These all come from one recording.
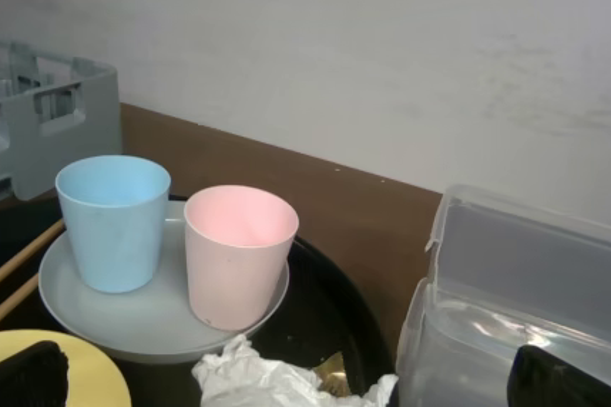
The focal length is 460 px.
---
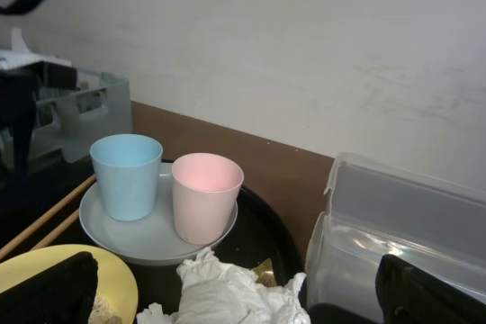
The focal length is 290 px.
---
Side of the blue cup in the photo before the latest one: left.
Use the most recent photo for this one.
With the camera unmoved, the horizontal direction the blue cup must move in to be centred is right.
